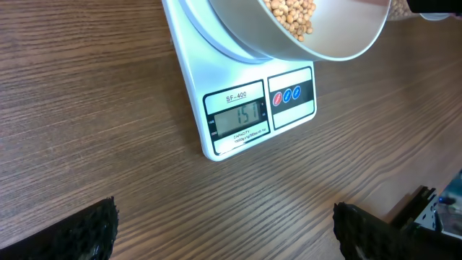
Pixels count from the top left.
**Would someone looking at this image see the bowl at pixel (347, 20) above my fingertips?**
yes

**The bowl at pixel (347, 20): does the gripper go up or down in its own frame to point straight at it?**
up

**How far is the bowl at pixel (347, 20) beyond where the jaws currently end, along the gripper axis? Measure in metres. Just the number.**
0.154

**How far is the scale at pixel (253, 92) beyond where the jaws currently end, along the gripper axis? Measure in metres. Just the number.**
0.142

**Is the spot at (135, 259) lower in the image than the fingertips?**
yes

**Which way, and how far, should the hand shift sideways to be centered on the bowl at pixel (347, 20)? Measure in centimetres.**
10.1 to the right

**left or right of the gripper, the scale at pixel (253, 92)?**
right

